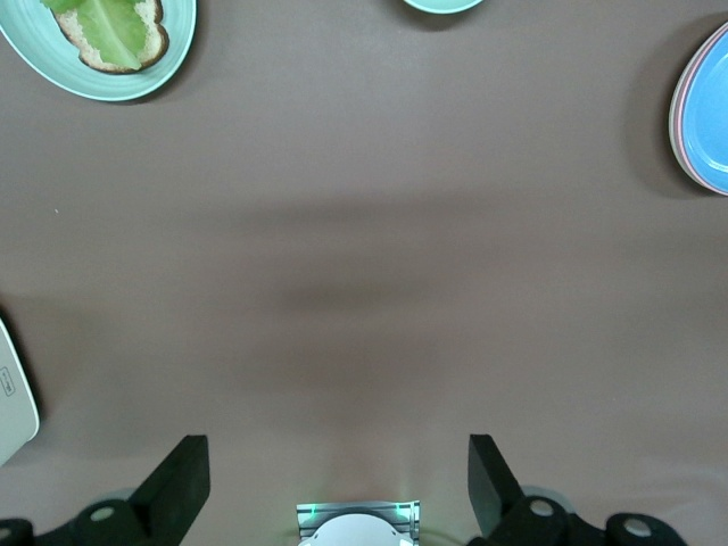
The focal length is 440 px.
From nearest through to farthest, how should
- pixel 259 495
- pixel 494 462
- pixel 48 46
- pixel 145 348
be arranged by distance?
pixel 494 462 < pixel 48 46 < pixel 145 348 < pixel 259 495

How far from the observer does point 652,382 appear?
62.4 centimetres

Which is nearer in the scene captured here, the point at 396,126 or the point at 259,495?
the point at 396,126

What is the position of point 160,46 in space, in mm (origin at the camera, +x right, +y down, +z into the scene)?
(-213, -239, 450)

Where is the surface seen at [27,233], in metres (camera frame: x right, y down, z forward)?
(-0.410, -0.053, 0.527)

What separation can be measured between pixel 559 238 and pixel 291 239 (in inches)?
13.01

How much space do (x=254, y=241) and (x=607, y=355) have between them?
499mm

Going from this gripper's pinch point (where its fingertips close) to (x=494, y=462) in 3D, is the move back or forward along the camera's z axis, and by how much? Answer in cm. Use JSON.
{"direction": "back", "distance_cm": 3.7}

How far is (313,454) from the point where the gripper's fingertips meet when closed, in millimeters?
532

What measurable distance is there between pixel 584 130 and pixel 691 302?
0.283 meters

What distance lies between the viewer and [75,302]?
559 millimetres

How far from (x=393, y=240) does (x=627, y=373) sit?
389mm

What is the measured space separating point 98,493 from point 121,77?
60.0cm

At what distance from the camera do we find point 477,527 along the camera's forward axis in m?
0.715

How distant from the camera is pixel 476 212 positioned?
532 millimetres

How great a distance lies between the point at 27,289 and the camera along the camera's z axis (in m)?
0.551

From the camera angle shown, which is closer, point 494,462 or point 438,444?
point 494,462

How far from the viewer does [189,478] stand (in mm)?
135

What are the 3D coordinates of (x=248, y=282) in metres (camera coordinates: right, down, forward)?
(-0.150, 0.006, 0.555)

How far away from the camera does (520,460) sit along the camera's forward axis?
2.186 feet

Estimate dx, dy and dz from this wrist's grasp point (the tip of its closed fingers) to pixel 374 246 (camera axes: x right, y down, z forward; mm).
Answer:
(19, -101, 379)

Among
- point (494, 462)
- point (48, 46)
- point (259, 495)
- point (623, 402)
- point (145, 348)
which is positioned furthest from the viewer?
point (259, 495)

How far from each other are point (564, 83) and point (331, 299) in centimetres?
36.8

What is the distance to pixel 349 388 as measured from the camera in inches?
24.15

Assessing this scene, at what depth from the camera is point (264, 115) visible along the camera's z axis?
1.603ft

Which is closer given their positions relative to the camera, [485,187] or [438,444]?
[485,187]

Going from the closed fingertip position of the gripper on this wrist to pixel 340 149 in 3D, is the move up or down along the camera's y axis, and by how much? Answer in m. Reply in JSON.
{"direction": "up", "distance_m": 0.209}
